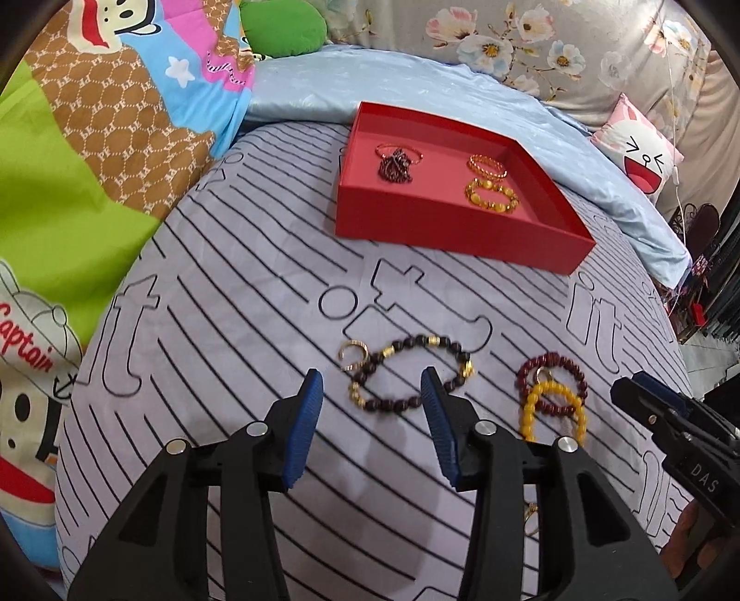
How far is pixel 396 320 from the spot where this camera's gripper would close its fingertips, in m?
0.06

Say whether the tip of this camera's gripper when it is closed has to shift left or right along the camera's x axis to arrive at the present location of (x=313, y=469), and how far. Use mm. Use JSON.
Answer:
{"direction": "left", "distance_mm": 29}

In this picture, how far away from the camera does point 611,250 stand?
302 mm

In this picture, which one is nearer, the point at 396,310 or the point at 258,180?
the point at 396,310

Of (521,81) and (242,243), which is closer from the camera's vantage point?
(242,243)

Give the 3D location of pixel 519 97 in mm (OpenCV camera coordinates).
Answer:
(533, -725, 720)

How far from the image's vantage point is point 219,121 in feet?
0.94

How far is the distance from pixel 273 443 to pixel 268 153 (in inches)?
12.68

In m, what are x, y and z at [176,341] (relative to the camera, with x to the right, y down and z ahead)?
(-0.123, 0.026, 0.149)

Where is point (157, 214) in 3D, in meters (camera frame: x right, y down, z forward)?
(-0.214, -0.087, 0.218)

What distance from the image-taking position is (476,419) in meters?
0.08

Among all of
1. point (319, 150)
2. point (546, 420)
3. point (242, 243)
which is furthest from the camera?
point (319, 150)

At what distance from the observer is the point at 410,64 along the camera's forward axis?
0.70 metres

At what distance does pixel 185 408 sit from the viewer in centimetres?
12.8

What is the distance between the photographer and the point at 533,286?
0.22 metres

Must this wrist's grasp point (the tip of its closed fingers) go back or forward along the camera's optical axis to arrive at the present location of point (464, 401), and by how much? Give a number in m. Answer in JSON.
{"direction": "back", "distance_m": 0.039}

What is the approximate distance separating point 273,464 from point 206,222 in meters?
0.22

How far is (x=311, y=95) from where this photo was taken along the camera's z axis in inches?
13.13

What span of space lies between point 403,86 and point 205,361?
0.60 m

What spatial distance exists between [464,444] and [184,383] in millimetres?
150

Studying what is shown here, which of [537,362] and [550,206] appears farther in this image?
[550,206]

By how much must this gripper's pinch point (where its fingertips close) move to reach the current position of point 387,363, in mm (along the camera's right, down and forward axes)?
(11, 3, 36)

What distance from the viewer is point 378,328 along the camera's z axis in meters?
0.18

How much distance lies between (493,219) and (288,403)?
0.609 feet

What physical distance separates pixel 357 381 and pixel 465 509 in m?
0.10

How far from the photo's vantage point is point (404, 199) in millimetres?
186

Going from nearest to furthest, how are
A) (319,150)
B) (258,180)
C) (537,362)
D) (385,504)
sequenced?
(385,504)
(537,362)
(258,180)
(319,150)
